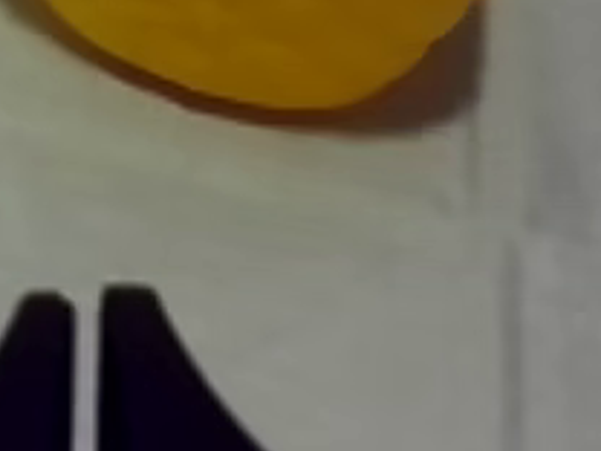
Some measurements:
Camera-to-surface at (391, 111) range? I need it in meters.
Roughly 0.384 m.

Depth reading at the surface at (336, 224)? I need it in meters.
Roughly 0.347 m.

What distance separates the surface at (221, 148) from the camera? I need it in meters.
Roughly 0.352 m.

